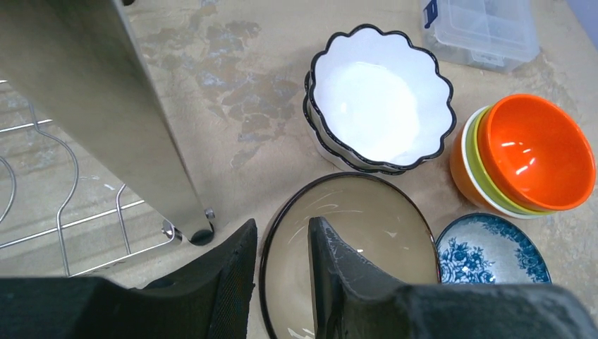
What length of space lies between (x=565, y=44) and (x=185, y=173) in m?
0.583

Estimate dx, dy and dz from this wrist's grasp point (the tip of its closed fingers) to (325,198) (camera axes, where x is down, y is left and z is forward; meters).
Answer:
(-0.008, -0.022, 0.052)

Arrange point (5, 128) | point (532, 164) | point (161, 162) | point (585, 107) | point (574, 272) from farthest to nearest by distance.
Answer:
point (585, 107), point (574, 272), point (532, 164), point (5, 128), point (161, 162)

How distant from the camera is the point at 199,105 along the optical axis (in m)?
0.299

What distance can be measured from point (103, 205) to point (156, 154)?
0.698ft

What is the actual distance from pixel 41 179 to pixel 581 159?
483mm

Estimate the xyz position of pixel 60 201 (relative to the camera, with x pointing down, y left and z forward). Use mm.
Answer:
(24, 202, 249)

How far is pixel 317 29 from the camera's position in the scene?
1.172 feet

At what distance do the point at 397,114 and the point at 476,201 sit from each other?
0.373 feet

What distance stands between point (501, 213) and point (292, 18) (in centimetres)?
30.3

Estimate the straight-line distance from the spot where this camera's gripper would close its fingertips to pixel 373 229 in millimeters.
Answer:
94

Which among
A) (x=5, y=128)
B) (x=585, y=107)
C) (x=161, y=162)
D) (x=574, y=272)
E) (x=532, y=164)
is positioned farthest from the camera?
(x=585, y=107)

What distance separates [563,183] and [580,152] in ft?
0.109

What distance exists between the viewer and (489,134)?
0.854 ft

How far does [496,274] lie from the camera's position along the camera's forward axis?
0.292m

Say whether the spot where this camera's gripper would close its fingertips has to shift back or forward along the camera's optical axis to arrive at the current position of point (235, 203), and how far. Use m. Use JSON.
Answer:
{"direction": "forward", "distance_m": 0.131}

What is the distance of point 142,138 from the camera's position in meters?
0.077

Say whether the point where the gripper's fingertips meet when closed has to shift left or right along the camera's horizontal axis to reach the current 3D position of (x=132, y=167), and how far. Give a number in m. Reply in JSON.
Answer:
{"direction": "left", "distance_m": 0.043}

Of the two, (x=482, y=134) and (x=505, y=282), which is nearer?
(x=482, y=134)

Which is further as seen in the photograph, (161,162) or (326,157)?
(326,157)

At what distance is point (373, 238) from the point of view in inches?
8.77

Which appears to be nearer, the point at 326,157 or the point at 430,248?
the point at 430,248

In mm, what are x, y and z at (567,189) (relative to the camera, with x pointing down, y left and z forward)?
(16, -245, 278)

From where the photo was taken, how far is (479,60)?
0.373 m

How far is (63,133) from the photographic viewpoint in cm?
26.4

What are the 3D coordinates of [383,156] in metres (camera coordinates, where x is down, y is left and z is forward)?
(-0.015, -0.077, 0.294)

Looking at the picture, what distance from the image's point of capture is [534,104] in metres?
0.285
